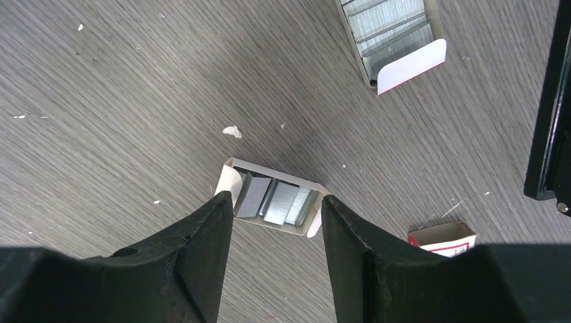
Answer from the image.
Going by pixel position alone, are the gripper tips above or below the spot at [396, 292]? above
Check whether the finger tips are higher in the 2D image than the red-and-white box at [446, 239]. yes
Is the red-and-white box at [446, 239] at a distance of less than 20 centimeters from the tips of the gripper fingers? yes
